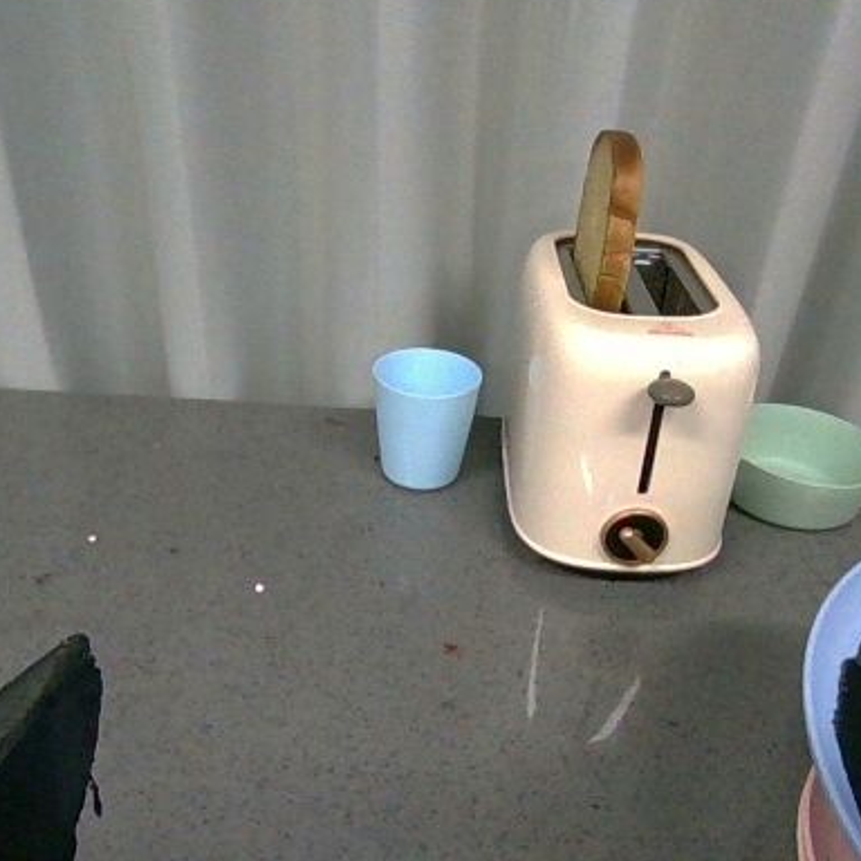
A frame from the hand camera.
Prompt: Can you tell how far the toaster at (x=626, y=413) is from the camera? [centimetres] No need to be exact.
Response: 51 cm.

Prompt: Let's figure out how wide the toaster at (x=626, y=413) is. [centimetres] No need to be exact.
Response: 14 cm.

